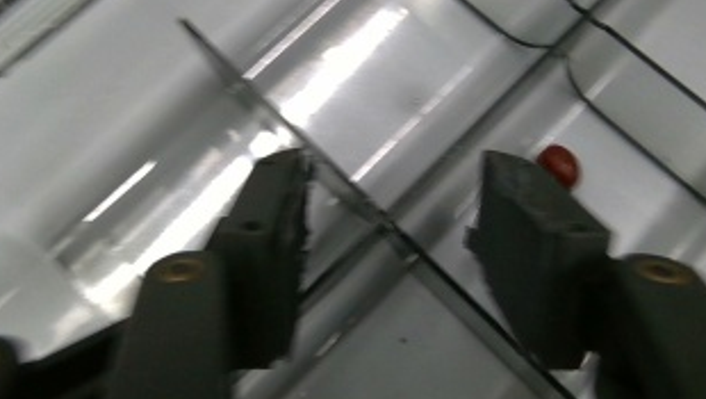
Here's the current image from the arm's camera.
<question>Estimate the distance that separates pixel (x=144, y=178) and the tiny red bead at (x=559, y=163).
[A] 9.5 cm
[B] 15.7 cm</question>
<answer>A</answer>
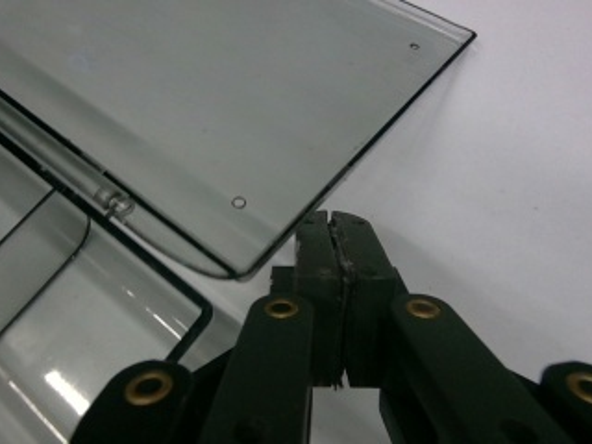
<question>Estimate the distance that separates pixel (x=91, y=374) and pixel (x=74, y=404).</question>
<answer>0.8 cm</answer>
